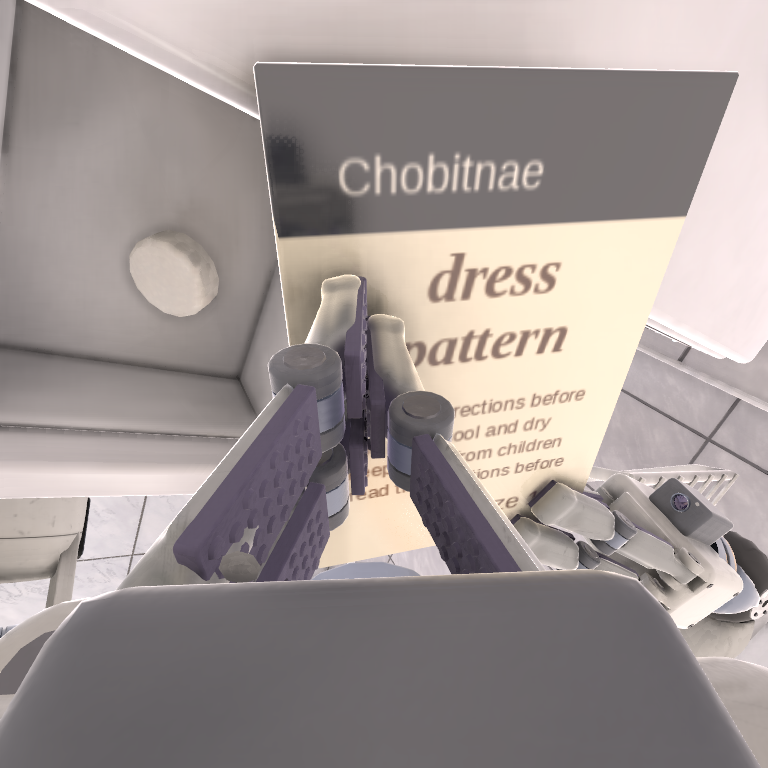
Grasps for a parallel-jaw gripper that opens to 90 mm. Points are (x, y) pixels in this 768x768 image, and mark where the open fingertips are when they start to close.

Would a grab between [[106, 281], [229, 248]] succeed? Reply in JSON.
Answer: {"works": true}

